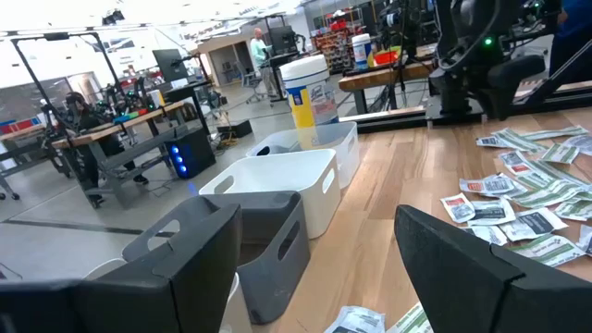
**For my depth test, please say which of the spot at 465,154 and the spot at 408,253 is the farther object. Reply in plain English.**
The spot at 465,154 is farther.

**In this picture, how far from the camera is the spot at 387,117? No need to be exact. Reply in plain English.**
It's about 80 centimeters away.

**The spot at 397,191 or the spot at 260,82: which one is nearer the camera? Reply in plain English.**
The spot at 397,191 sits closer.

**distance the spot at 260,82 and the spot at 408,253
No need to be exact. Reply in plain English.**
About 597 centimeters, straight-line.

**Estimate how far from the lens the spot at 370,183 is. No need to be exact. Reply in plain English.**
52 centimeters from the camera.

**How far apart are the spot at 387,117 and the spot at 465,154 in real space, point to point? No need to be exact. Reply in plain English.**
It comes to 30 centimeters.

